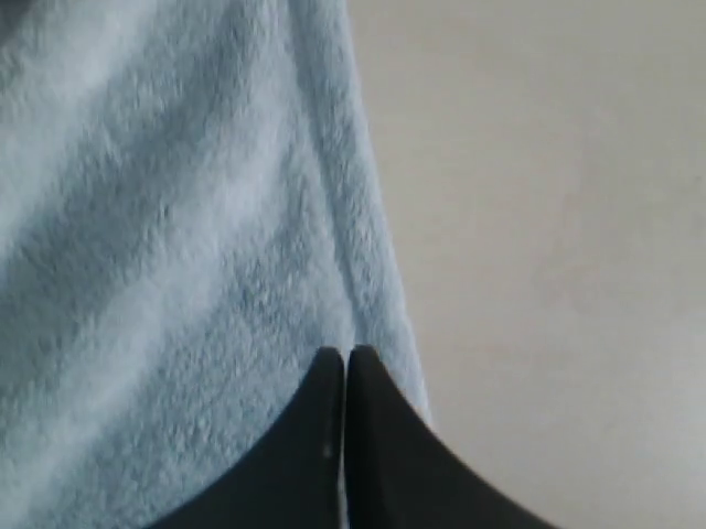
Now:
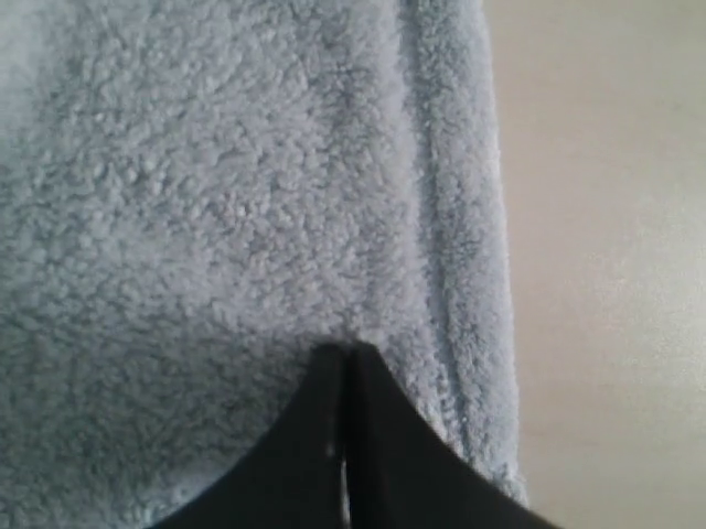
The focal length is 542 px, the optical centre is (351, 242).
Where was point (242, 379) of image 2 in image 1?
out of view
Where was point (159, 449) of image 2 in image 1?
out of view
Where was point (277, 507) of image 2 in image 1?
on the gripper
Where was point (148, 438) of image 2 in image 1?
out of view
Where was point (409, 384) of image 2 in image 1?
out of view
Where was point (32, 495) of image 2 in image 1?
out of view
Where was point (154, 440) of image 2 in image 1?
out of view
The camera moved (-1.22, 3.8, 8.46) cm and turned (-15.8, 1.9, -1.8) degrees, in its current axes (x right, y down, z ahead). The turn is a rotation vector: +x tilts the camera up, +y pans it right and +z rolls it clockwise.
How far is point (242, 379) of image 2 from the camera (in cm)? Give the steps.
In image 1: out of view, so can't triangulate
Depth by eye: about 11.7 cm
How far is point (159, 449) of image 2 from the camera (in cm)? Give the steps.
In image 1: out of view, so can't triangulate
Depth by eye: about 11.4 cm
